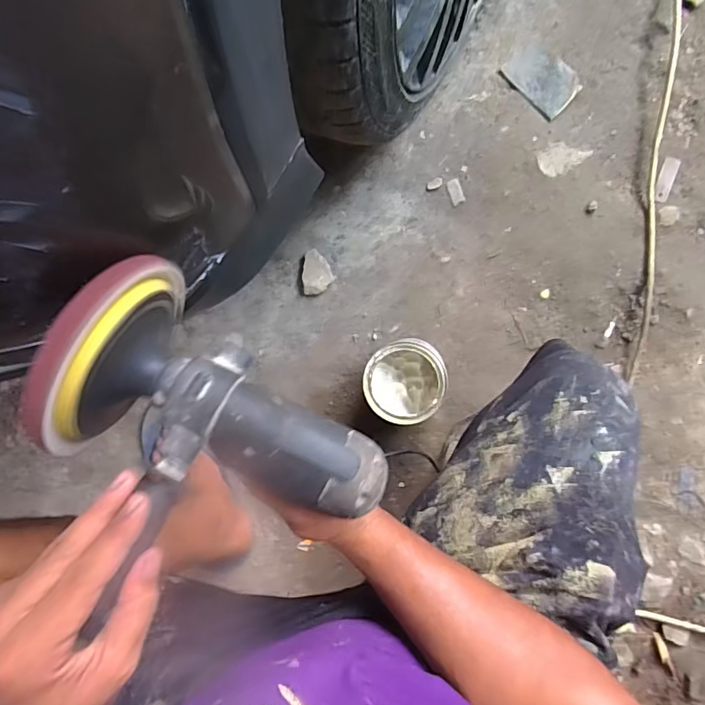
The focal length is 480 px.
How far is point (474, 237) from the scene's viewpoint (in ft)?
2.409

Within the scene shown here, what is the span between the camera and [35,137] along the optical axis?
200 mm

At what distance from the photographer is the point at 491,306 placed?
0.735m

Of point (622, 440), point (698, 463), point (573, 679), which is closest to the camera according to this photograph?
point (573, 679)

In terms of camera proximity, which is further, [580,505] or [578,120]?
[578,120]

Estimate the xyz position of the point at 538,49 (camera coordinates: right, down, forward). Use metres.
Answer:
(0.277, -0.449, 0.712)

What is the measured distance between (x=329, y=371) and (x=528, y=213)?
0.388 m

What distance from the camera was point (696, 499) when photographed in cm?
69.5

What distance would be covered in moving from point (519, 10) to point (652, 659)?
0.974 meters

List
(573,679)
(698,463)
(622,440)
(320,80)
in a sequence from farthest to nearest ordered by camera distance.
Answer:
(698,463) → (622,440) → (320,80) → (573,679)

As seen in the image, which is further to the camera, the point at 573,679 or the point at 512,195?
the point at 512,195

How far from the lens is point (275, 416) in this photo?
1.073 feet

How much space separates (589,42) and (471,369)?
516 millimetres

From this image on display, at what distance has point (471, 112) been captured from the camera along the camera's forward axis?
0.735 metres

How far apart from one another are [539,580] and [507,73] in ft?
2.275

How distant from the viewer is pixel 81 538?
0.897 feet

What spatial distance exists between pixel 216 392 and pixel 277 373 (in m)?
0.459

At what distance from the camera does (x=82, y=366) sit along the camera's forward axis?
275 millimetres

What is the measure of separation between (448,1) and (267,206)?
294 mm

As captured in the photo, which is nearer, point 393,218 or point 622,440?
point 622,440

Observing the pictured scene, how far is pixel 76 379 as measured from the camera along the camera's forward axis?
0.276 m

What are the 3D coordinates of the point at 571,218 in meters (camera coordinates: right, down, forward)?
(0.329, -0.201, 0.720)

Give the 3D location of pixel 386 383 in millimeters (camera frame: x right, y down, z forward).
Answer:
(49, 44, 688)
